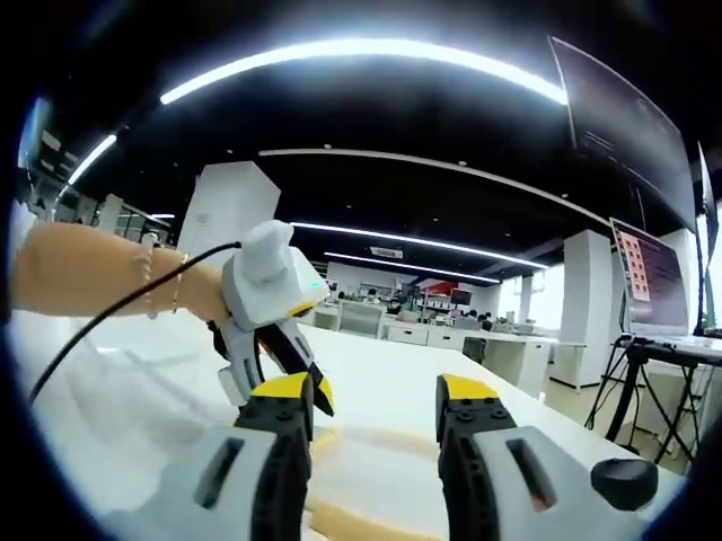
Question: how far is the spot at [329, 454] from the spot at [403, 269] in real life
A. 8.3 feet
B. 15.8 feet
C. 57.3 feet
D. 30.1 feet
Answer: B

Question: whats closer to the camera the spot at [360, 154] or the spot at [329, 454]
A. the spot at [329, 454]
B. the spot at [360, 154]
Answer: A

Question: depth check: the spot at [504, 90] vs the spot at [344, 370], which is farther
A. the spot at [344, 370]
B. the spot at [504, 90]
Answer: B

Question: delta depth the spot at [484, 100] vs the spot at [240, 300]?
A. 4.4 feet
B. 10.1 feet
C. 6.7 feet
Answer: A

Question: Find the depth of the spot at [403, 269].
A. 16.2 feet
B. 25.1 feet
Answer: A

